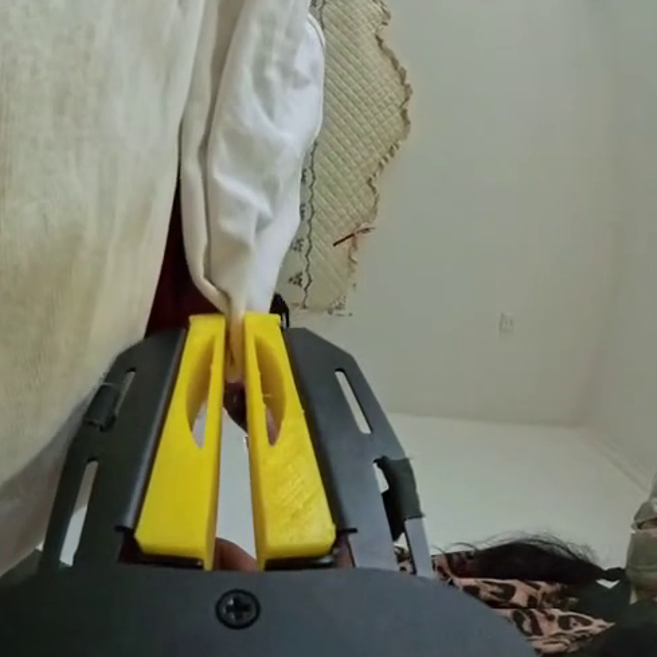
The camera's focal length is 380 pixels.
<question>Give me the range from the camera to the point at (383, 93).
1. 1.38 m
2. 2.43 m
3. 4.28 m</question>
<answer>1</answer>
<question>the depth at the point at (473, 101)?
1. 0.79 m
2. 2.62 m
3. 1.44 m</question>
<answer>3</answer>
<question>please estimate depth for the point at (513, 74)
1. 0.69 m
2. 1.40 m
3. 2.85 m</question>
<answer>2</answer>
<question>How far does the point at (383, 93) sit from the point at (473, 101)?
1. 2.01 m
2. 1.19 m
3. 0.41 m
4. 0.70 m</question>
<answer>3</answer>
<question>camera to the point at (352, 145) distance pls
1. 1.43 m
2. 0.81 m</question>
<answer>1</answer>
